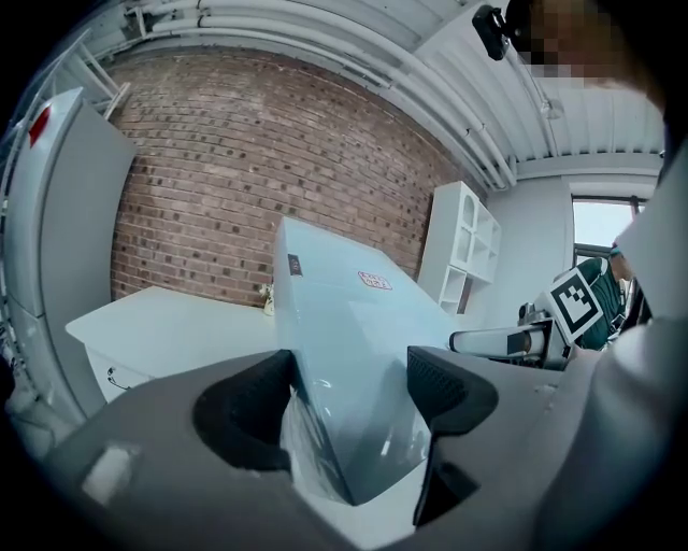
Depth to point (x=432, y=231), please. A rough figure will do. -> 46 inches.
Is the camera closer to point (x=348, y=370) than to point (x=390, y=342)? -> Yes.
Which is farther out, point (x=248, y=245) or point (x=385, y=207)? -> Point (x=385, y=207).
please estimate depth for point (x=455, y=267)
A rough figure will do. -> 41 inches.
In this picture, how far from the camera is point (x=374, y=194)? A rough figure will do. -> 41 inches.
